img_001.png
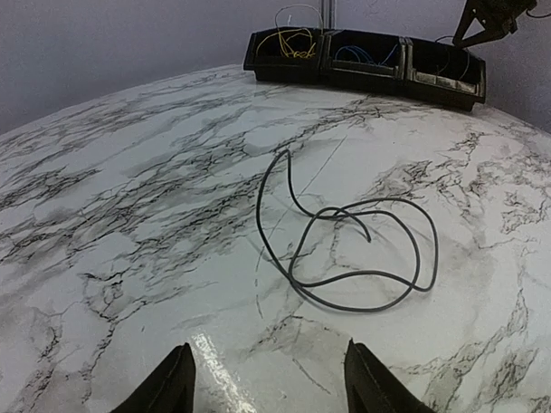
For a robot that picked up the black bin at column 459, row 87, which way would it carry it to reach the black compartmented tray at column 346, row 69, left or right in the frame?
Left
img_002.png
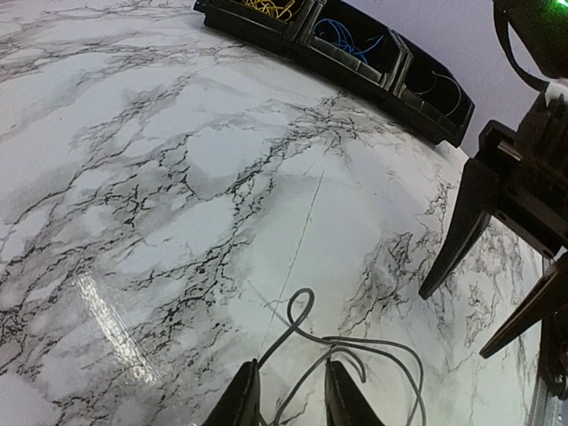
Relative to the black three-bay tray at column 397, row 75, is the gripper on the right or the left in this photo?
Left
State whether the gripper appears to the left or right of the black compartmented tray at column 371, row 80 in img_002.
Left
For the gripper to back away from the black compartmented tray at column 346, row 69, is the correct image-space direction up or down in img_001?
Down
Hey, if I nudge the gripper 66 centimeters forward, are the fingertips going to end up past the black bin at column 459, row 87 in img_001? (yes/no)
Yes
